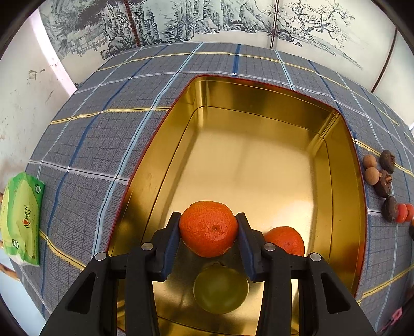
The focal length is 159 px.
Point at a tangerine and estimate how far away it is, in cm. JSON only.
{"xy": [208, 228], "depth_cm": 9.5}
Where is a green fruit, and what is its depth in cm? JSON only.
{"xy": [220, 289], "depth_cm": 7.9}
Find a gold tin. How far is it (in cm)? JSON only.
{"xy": [344, 186], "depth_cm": 11.3}
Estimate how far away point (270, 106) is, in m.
0.163
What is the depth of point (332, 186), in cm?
13.6
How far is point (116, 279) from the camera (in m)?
0.060
